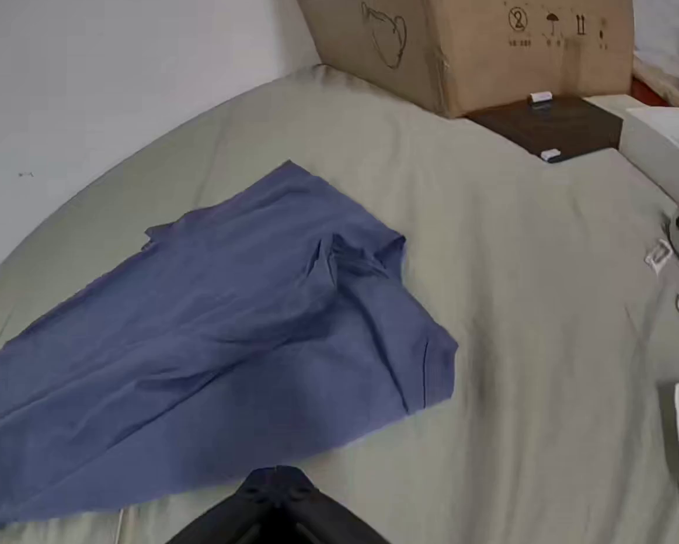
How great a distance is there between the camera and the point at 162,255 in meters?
0.345

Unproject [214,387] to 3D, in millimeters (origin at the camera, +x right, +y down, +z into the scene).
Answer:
(-90, 82, 217)

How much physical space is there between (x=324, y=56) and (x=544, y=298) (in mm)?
865

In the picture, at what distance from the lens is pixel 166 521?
0.533ft

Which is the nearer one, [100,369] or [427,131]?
[100,369]

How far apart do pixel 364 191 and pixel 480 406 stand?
0.247 metres

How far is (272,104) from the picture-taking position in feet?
2.189

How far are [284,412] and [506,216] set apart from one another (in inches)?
10.17

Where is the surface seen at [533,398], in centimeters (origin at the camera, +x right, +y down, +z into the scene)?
(12.7, 7.2, 18.1)

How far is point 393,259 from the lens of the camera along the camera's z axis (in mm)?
276

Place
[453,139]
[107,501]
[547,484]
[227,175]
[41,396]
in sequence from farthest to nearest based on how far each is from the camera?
[227,175], [453,139], [41,396], [107,501], [547,484]

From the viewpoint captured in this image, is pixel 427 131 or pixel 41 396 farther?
pixel 427 131

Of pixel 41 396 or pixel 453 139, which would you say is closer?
pixel 41 396

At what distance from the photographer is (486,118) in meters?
0.429

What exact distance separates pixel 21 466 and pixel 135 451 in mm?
180

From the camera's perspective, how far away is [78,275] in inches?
16.74

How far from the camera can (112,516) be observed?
16.5 centimetres

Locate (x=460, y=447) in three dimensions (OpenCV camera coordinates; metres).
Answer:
(0.077, 0.099, 0.172)

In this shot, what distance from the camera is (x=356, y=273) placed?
261 millimetres

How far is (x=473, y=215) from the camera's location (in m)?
0.300

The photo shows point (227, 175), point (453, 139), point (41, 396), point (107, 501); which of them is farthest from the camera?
point (227, 175)

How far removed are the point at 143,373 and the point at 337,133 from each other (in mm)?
412

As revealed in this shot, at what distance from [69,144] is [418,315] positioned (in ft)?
3.394
